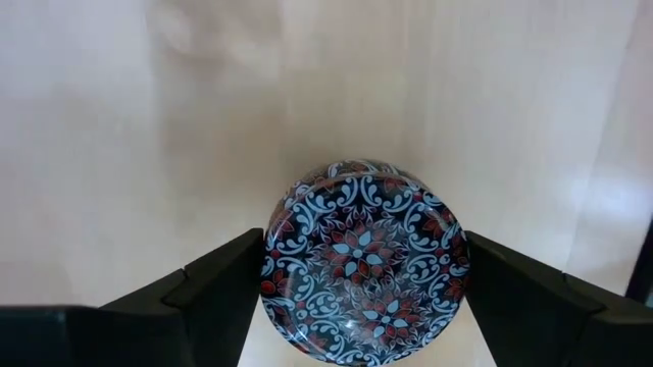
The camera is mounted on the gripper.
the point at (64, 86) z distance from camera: 111 mm.
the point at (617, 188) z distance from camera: 160 mm.
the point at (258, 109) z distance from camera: 123 mm.
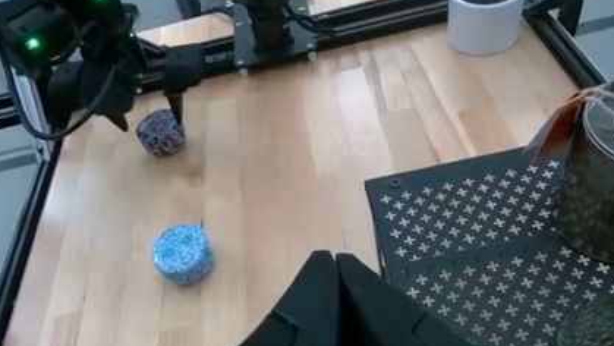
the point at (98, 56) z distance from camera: 523 mm.
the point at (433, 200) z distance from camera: 362 mm.
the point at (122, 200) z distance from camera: 614 mm.
